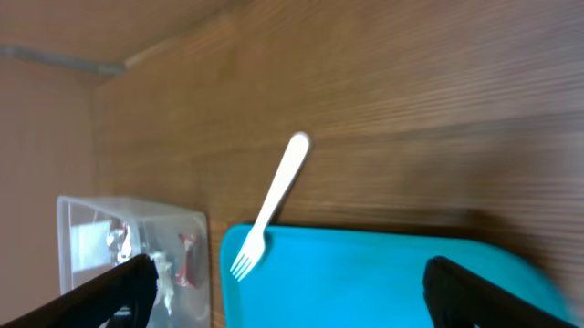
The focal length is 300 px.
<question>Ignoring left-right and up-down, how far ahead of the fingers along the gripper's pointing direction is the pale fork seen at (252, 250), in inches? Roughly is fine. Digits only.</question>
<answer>6</answer>
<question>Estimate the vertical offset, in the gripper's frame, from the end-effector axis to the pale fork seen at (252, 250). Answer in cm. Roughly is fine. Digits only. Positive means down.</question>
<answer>13</answer>
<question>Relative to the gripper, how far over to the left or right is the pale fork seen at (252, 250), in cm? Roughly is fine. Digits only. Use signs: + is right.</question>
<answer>-4</answer>
